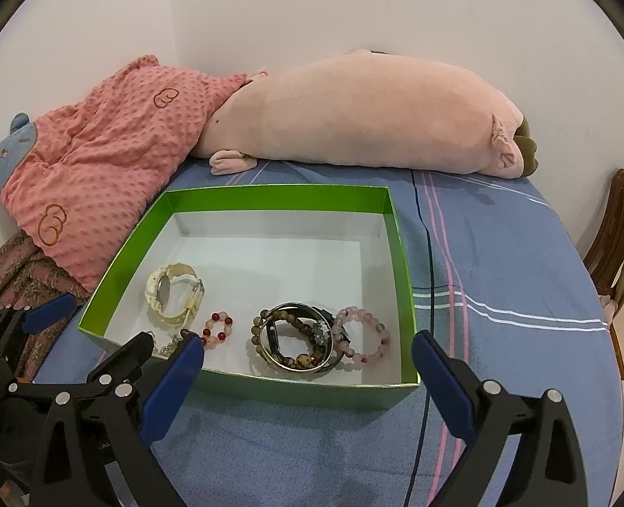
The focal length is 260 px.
greater camera distance (the cream watch at column 173, row 297, the surface at column 270, row 126): the surface at column 270, row 126
line length the pink dotted blanket at column 108, row 156 to the surface at column 162, row 111: 14.1 centimetres
range to the long pink plush pillow at column 356, row 114: 35.9 centimetres
the long pink plush pillow at column 356, row 114 to the cream watch at column 173, row 297 straight line: 36.2 centimetres
camera distance the surface at column 162, row 111 minus the pink dotted blanket at column 108, row 156: 6.8 centimetres
the surface at column 125, row 173 camera depth: 34.6 centimetres
